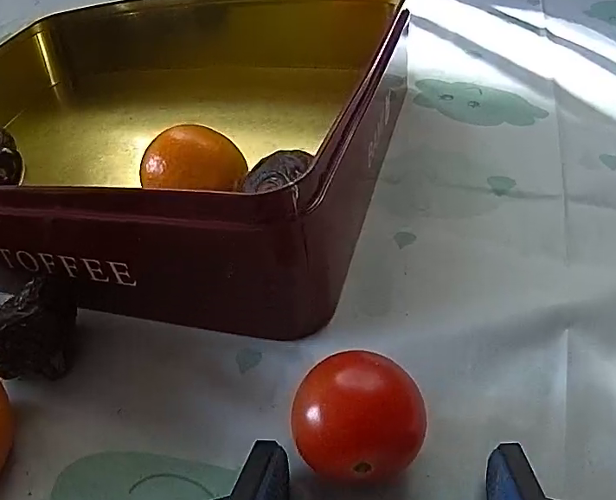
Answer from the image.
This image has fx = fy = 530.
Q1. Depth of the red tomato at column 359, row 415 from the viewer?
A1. approximately 10.6 centimeters

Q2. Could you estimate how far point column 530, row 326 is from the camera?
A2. approximately 14.6 centimeters

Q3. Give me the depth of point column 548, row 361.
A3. approximately 13.7 centimeters

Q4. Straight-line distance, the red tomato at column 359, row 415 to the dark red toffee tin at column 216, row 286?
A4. approximately 5.7 centimeters

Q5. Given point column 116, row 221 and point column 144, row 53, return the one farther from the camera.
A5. point column 144, row 53

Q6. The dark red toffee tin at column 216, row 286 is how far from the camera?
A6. approximately 14.4 centimeters

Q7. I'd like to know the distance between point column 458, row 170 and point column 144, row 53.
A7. approximately 20.8 centimeters

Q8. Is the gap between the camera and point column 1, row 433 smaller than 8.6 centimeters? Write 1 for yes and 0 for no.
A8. 0

